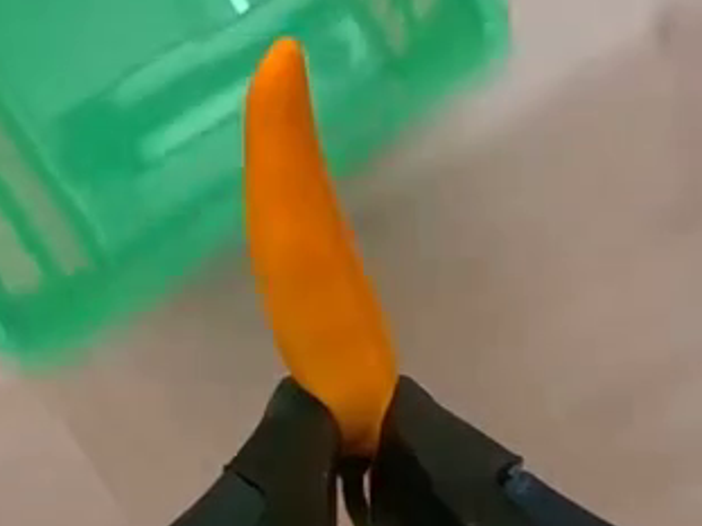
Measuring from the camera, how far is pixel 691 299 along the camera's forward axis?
19.1cm

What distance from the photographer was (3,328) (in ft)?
0.428

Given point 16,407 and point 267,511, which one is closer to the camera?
point 267,511

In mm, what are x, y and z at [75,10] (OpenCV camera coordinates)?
(-70, -64, 180)

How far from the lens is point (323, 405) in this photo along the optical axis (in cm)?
9.2

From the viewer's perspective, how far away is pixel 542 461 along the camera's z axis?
0.194 m

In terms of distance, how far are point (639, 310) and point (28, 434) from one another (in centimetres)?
16.4

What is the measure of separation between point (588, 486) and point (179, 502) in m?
0.108

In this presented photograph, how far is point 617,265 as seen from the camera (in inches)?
7.47

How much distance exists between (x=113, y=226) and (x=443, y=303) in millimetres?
87

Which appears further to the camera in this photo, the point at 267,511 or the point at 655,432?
the point at 655,432

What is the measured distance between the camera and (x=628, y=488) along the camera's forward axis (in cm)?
19.6

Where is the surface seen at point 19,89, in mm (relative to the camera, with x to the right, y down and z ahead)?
(-85, -45, 181)

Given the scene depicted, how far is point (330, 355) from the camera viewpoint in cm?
9.4

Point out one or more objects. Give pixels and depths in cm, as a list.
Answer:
- orange carrot [310, 265]: 9.5 cm

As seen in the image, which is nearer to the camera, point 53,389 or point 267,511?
point 267,511

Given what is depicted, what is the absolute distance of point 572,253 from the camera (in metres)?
0.189
